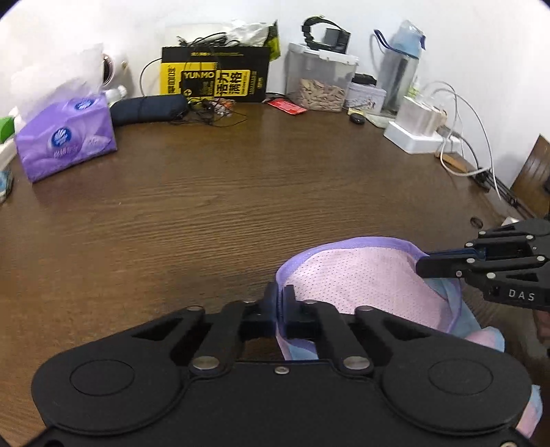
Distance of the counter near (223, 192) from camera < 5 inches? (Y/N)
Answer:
N
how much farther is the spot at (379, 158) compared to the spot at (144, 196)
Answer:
5.0 inches
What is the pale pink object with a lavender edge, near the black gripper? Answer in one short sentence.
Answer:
It is a piece of cloth.
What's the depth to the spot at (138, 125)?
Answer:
12.5 inches
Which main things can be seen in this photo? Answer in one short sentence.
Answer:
A brown wooden table holds a cloth, a purple package, a black and yellow box, a clear plastic container and some cables, with black gripper parts in front.
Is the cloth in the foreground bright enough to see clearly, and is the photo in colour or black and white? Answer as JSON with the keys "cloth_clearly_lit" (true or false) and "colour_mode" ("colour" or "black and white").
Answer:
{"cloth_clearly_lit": true, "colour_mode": "colour"}
